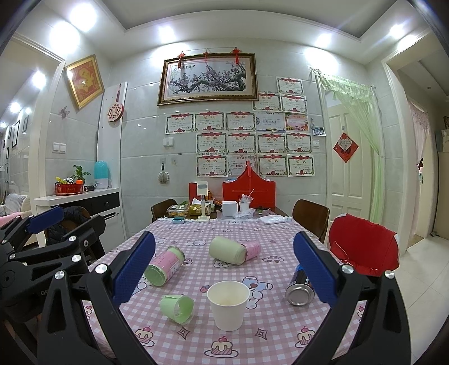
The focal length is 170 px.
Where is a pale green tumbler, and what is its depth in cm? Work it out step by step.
Location: (228, 250)
Edges: (209, 244), (245, 257)
Apparent span = sqrt((245 - 209)^2 + (257 - 244)^2) = 38 px
Physical span: about 11.7 cm
Depth = focal length * physical span / apparent span = 170 * 11.7 / 38 = 52.3 cm
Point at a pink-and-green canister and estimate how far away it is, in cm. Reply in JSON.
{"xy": [164, 267], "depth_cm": 38.1}
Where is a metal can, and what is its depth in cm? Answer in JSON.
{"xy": [300, 289], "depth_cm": 27.3}
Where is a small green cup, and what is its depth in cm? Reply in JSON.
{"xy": [177, 308], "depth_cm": 24.6}
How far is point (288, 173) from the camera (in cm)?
147.2
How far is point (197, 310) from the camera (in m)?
0.29
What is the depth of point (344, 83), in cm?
134.3
